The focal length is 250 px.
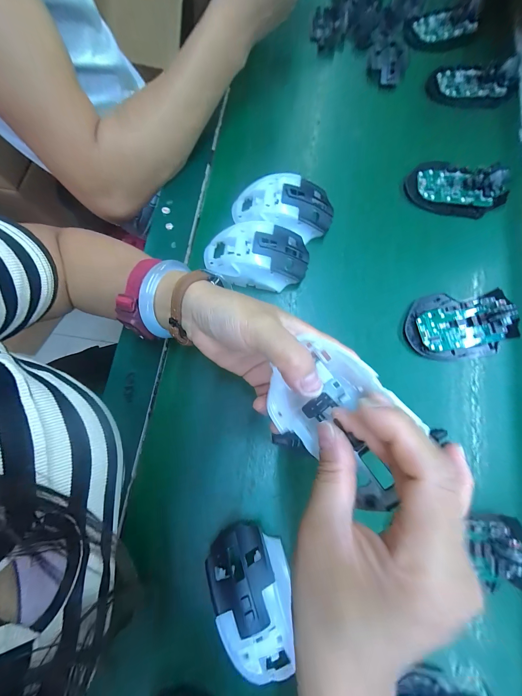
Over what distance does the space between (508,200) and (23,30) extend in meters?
0.504

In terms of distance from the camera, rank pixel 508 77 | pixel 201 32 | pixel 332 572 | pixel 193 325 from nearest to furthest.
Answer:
1. pixel 332 572
2. pixel 193 325
3. pixel 201 32
4. pixel 508 77

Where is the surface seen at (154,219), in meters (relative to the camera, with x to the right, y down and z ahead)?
(-0.131, -0.158, 0.306)

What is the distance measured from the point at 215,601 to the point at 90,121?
458mm

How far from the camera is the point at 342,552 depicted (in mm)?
109

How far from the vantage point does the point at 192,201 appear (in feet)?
1.018

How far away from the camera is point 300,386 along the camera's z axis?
0.140 meters

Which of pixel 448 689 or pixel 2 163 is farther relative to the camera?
pixel 2 163

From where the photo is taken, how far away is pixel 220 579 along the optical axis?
21.1cm

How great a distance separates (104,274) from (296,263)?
0.190 meters

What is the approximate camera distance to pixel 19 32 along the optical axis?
193mm

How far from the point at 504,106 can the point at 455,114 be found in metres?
0.054

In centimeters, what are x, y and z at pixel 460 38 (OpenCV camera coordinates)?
(29.4, -45.6, 36.6)

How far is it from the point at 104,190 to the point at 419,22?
19.81 inches

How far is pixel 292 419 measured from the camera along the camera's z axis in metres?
0.166

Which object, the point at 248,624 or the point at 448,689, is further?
the point at 448,689

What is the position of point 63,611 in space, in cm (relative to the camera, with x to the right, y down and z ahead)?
(-11.9, 15.9, 15.0)

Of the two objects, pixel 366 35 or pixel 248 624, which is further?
pixel 366 35

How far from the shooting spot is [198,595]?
0.222 metres

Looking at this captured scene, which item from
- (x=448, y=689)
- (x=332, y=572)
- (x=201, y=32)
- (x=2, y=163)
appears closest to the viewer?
(x=332, y=572)

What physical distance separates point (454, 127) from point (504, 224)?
7.69 inches

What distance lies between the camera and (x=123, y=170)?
0.284 m

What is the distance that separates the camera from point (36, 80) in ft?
0.710
